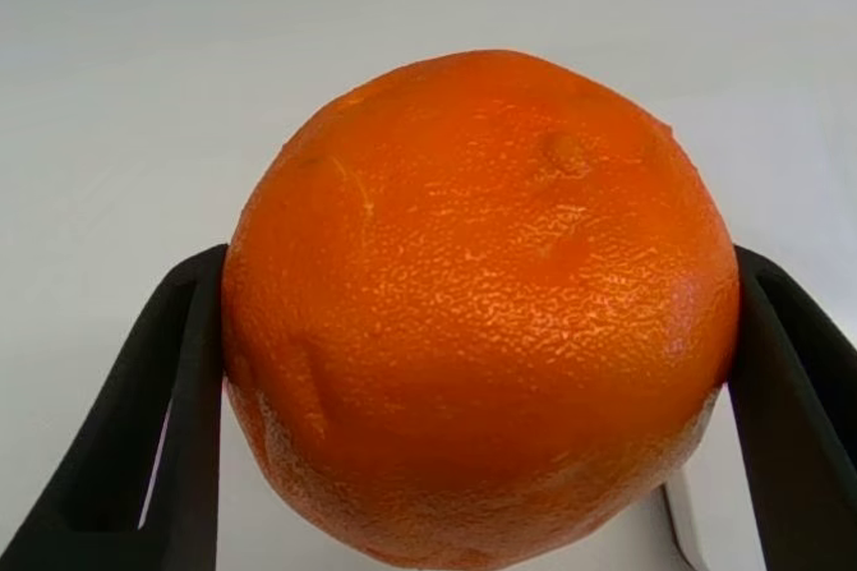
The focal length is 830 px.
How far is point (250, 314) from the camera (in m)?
0.101
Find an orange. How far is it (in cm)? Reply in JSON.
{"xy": [482, 275], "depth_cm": 8.9}
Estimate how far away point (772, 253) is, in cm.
21.3
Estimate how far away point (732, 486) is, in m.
0.202
